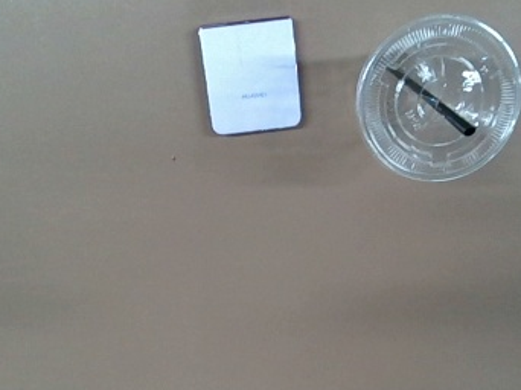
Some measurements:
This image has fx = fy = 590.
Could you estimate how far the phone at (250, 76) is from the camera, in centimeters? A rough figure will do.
Roughly 47 centimeters.

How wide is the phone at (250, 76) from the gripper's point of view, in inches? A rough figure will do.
Roughly 3 inches.

